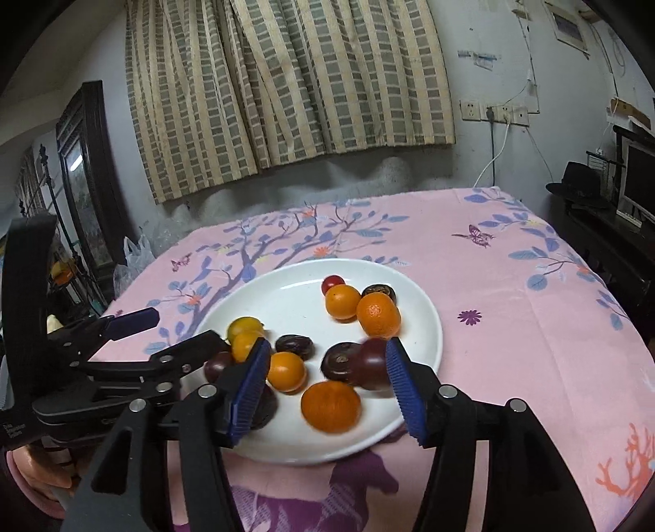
Q1. Distance from camera: which is greater, the orange fruit at (330, 407) or the white plate at (286, 295)?
(A) the white plate (B) the orange fruit
A1. A

Q2. Distance from camera: which is greater, the pink floral tablecloth at (511, 310) or the surface at (428, 254)?
(A) the surface at (428, 254) (B) the pink floral tablecloth at (511, 310)
A2. A

Q3. Distance from camera: which is greater, the surface at (284, 161) or the surface at (119, 259)?
(A) the surface at (119, 259) (B) the surface at (284, 161)
A3. A

Q4. Distance from camera: which is greater, the striped curtain at (286, 82) or the surface at (527, 339)?
(A) the surface at (527, 339) (B) the striped curtain at (286, 82)
A4. B

Q5. Distance from camera: which is greater, the surface at (348, 80) or the surface at (399, 324)?
(A) the surface at (348, 80) (B) the surface at (399, 324)
A5. A

Q6. What distance is the surface at (270, 332) from the camera at?
(A) 60.0 cm (B) 27.9 cm
A6. B

Q7. how far is the pink floral tablecloth at (511, 310) from the surface at (399, 324) in real life
(A) 13.1 cm (B) 7.4 cm
A7. A

